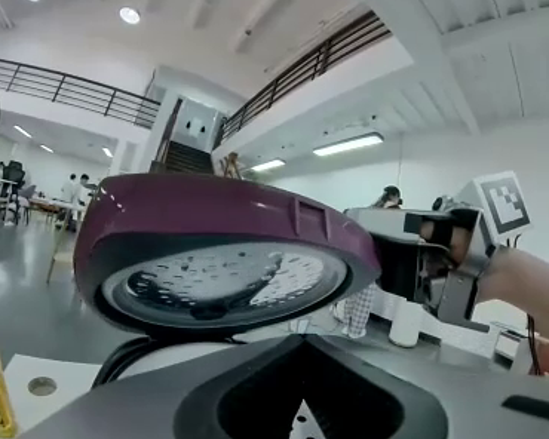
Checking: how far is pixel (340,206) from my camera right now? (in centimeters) Approx. 351.3 centimeters
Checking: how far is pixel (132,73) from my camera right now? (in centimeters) Approx. 524.3 centimeters
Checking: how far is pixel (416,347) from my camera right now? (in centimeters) Approx. 180.5 centimeters
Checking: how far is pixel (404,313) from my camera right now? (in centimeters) Approx. 193.9 centimeters
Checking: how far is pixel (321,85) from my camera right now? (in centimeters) Approx. 241.0 centimeters
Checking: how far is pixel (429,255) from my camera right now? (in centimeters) Approx. 19.7 centimeters
